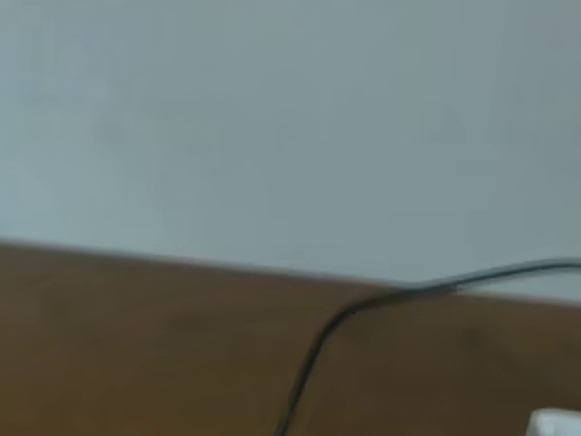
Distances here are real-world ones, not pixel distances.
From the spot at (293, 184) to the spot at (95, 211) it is 185 mm.
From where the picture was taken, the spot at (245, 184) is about 601 mm away.
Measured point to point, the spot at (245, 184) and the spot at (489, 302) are 238 mm apart.
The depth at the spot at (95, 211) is 626 mm.
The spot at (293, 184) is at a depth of 597 mm.
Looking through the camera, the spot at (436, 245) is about 604 mm away.
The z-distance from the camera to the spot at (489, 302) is 600 mm.
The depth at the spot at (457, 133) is 566 mm.
